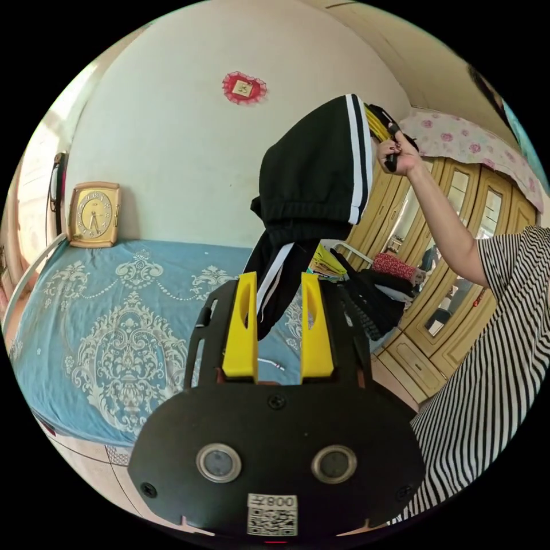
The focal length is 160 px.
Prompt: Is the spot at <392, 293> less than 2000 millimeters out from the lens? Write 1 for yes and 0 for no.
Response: 1

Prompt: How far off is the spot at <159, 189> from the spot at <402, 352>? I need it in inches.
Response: The direct distance between the spot at <402, 352> and the spot at <159, 189> works out to 129.0 inches.

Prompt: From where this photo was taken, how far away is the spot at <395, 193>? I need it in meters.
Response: The spot at <395, 193> sits 1.543 meters from the camera.

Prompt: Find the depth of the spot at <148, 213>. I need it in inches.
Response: The spot at <148, 213> appears at a camera distance of 40.2 inches.

